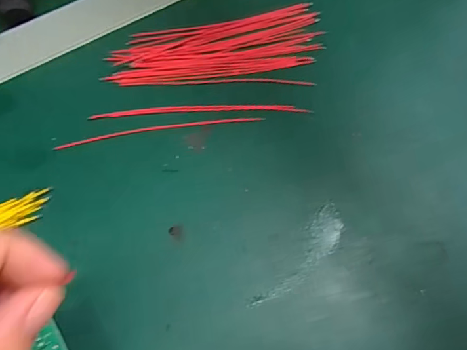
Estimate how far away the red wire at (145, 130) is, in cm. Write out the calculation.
Edges: (53, 148), (263, 118)
Real size: about 13.5 cm
Size in pixels = sqrt((263 - 53)^2 + (148 - 118)^2) = 212 px
Focal length: about 420 px
Distance from the camera = focal length * real size / size in pixels = 420 * 13.5 / 212 = 26.7 cm
